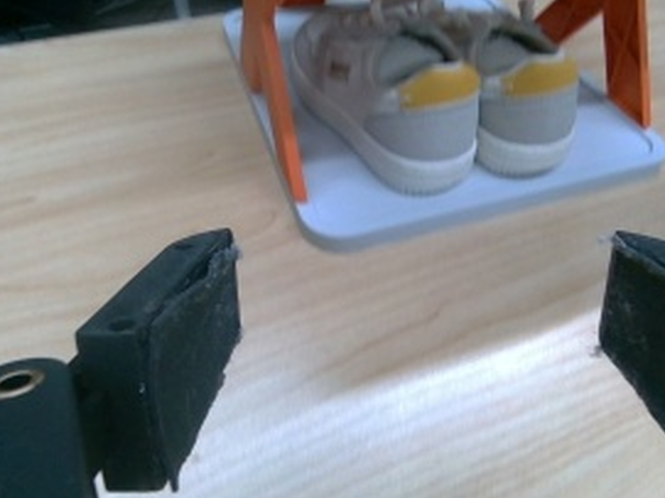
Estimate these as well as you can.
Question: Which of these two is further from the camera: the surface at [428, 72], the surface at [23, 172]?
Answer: surface at [23, 172]

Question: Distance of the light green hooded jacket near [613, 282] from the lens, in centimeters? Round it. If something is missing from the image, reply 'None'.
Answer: None

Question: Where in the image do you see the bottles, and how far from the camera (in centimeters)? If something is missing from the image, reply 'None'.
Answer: None

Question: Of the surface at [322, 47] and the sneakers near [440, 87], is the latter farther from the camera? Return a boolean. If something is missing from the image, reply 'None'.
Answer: False

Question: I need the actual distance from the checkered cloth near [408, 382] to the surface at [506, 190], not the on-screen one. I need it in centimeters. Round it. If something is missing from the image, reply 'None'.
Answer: None

